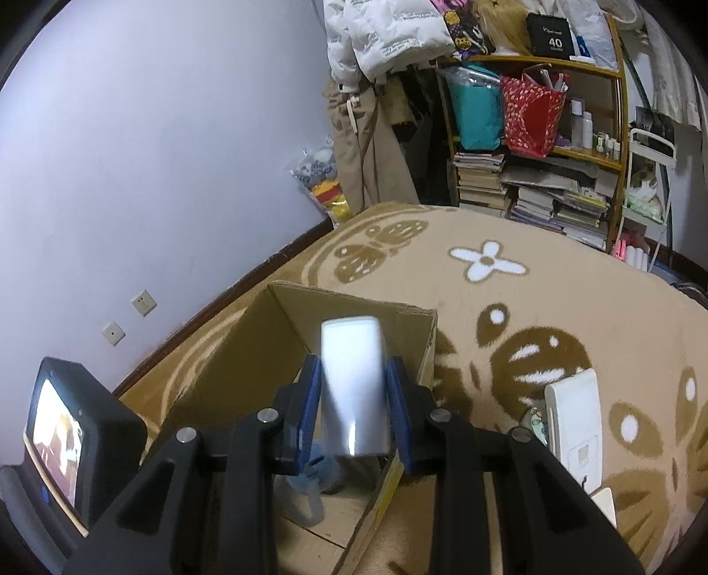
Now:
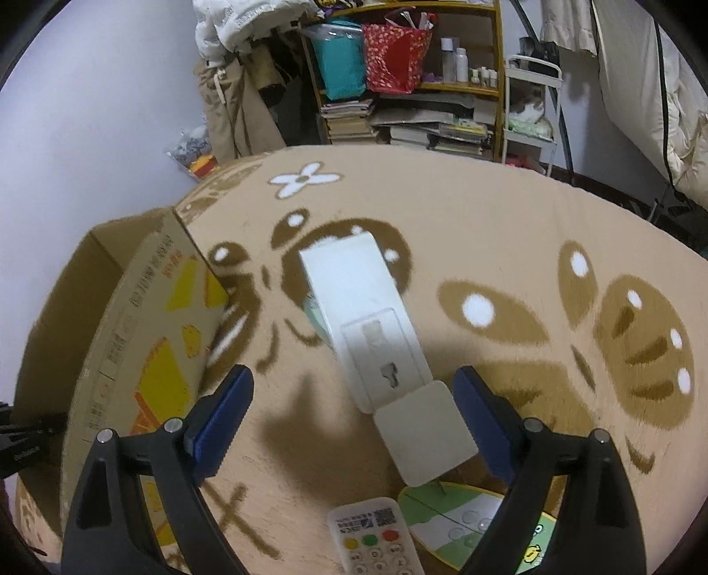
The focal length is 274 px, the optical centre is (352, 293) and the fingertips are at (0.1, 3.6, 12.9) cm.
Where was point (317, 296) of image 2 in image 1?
[559, 426]
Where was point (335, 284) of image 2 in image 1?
[572, 416]
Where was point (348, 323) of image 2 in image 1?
[573, 447]
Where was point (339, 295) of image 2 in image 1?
[572, 426]
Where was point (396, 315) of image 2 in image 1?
[597, 440]
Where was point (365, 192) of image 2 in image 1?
[553, 295]
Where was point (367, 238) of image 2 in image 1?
[590, 376]
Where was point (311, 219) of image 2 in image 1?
[511, 318]
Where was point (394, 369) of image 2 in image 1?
[585, 480]
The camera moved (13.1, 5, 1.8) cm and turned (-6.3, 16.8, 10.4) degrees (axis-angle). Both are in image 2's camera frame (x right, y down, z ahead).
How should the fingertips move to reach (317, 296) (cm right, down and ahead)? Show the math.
Same point in image 1: (559, 426)
Lens distortion: too large to triangulate
Estimated depth ~ 15.8 cm
Right of the camera = (x - centre x) * depth / focal length = (317 - 352) * 15.8 / 274 = -2.0 cm
Down from the camera = (y - centre y) * depth / focal length = (296 - 293) * 15.8 / 274 = 0.2 cm
Offset = (right, down, depth) - fingertips = (-2.0, 0.2, 15.8) - (0.1, 3.6, 12.9) = (-2.1, -3.4, 2.9) cm
Would closing now pinch that exact spot? no
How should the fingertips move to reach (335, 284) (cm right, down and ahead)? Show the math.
Same point in image 1: (572, 416)
Lens distortion: too large to triangulate
Estimated depth ~ 16.0 cm
Right of the camera = (x - centre x) * depth / focal length = (335 - 352) * 16.0 / 274 = -1.0 cm
Down from the camera = (y - centre y) * depth / focal length = (284 - 293) * 16.0 / 274 = -0.5 cm
Offset = (right, down, depth) - fingertips = (-1.0, -0.5, 16.0) - (0.1, 3.6, 12.9) = (-1.1, -4.1, 3.1) cm
Would closing now pinch that exact spot? no
